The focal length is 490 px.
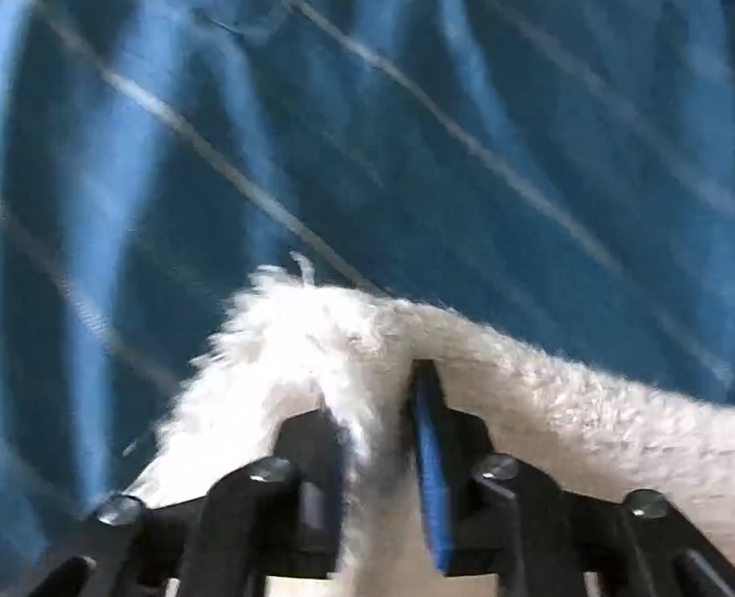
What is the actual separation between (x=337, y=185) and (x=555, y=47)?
11.4 centimetres

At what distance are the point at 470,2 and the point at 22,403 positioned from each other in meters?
0.228

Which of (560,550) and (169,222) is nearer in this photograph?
(560,550)

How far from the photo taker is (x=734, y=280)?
200 millimetres

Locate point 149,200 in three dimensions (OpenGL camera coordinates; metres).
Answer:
(-0.071, 0.030, -0.146)

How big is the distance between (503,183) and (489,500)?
0.413 feet

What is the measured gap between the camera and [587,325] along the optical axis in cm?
18.2

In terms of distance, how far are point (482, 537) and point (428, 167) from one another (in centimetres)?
12.8

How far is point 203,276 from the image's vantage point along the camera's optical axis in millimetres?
150

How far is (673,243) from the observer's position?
0.191m

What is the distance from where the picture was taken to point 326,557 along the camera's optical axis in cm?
7.1

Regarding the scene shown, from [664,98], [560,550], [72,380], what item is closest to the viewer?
[560,550]

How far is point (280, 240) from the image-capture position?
156mm

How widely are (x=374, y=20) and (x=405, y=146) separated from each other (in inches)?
2.00

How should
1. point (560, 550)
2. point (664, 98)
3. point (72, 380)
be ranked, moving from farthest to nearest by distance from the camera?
point (664, 98) → point (72, 380) → point (560, 550)

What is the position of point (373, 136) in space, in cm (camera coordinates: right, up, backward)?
(0.2, 5.5, -16.3)

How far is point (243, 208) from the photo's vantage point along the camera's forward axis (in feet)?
0.501

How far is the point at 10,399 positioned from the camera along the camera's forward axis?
13.6 cm

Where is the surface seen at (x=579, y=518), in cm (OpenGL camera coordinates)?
(3.6, -3.9, -7.3)

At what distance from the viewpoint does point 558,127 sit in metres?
0.179

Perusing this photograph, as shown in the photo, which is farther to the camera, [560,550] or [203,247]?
[203,247]

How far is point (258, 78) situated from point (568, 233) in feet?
0.424

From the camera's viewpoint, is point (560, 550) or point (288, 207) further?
point (288, 207)
